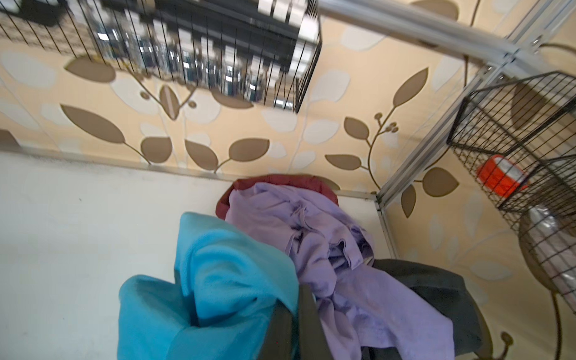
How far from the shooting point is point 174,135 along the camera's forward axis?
498 mm

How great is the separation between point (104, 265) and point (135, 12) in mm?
400

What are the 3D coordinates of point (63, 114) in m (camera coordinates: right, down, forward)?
(-0.472, -0.130, 0.452)

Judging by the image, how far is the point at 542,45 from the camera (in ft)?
1.065

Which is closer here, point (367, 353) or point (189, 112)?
point (367, 353)

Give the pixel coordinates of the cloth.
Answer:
(215, 279)

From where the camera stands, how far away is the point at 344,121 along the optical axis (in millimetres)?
476

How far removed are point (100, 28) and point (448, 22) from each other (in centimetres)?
45.8

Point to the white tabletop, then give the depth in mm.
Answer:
[69, 221], 424 mm

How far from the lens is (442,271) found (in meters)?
0.290

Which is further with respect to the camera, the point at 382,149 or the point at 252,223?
the point at 382,149

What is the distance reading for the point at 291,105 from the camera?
264 millimetres

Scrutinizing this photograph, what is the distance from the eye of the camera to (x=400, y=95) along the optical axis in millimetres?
431

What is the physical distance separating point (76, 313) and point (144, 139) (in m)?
0.327

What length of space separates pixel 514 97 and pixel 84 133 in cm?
86.4

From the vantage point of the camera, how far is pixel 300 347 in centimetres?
6.3

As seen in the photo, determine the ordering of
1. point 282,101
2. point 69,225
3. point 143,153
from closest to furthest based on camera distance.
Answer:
point 282,101
point 69,225
point 143,153

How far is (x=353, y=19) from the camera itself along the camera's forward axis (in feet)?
1.086

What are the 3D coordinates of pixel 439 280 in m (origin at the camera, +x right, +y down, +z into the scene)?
(0.208, 0.128, 0.285)
